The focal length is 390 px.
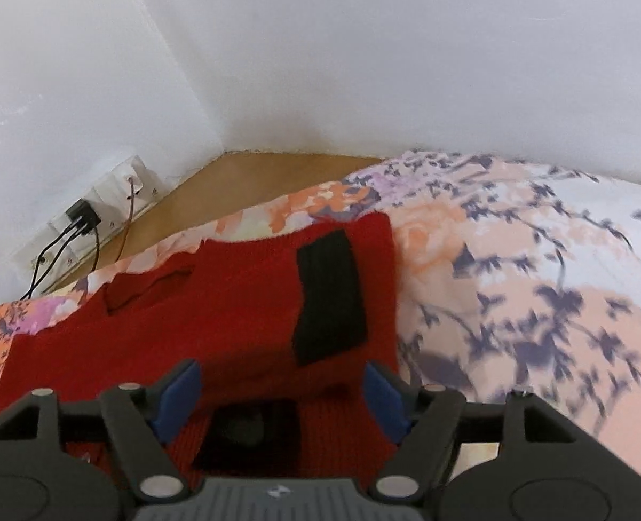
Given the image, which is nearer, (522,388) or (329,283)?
(522,388)

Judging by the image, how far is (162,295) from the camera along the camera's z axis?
14.67 inches

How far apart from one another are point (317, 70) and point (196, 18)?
23.7 centimetres

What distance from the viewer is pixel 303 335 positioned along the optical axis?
225 mm

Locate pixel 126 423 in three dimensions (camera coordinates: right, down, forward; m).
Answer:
(-0.040, 0.034, 0.071)

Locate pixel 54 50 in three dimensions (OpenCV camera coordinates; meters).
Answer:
(-0.418, -0.349, 0.475)

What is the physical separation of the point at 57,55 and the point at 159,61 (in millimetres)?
186

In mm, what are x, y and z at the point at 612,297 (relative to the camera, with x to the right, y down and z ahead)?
(184, 21, 201)

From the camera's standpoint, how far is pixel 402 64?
359 millimetres

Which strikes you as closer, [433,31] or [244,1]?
[433,31]

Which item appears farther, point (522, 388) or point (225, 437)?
point (225, 437)

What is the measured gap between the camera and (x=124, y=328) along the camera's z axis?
332mm

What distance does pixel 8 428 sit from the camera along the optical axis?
0.062m

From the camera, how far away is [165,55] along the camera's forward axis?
23.95 inches

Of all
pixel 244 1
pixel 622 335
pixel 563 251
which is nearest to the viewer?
pixel 622 335

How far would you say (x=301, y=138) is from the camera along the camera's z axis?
1.837ft

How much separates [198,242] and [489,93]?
34.2 cm

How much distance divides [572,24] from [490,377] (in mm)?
258

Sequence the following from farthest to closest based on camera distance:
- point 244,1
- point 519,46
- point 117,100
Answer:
point 117,100, point 244,1, point 519,46

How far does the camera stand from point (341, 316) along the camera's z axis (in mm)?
227

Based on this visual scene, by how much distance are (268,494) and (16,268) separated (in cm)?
67.3

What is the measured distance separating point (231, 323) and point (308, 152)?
0.368 m

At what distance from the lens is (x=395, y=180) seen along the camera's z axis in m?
0.397
